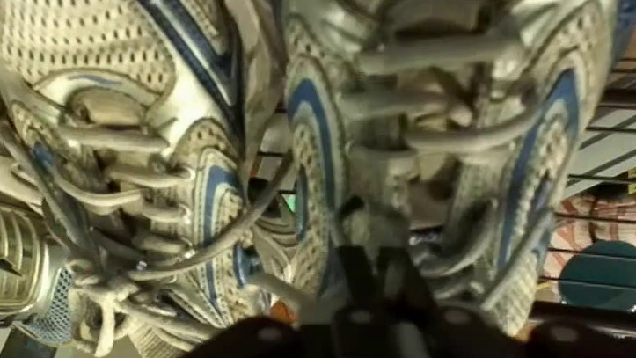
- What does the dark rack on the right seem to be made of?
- Metal wire
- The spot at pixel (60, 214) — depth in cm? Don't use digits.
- twenty-three centimetres
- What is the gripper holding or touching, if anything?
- It seems to be touching a shoe's laces
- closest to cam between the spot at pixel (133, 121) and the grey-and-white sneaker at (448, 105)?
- the grey-and-white sneaker at (448, 105)
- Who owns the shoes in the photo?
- I can't tell who owns them from the photo.
